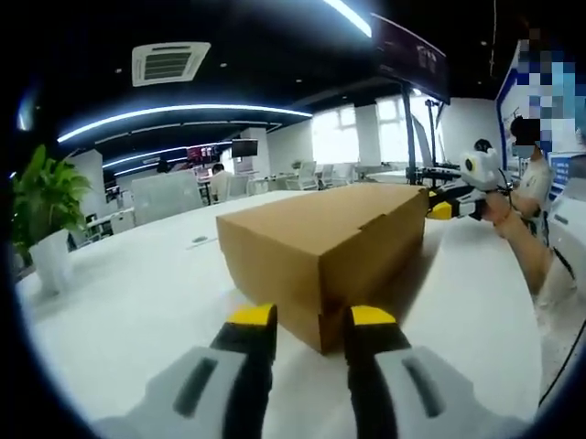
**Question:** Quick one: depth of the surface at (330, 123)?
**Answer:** It's about 487.7 centimetres away.

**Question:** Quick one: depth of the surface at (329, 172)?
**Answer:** It's about 446.6 centimetres away.

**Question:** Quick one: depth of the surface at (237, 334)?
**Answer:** It's about 7.3 centimetres away.

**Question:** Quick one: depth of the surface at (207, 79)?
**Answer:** It's about 213.2 centimetres away.

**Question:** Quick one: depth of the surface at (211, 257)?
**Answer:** It's about 30.9 centimetres away.

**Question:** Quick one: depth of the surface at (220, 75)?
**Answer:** It's about 217.1 centimetres away.

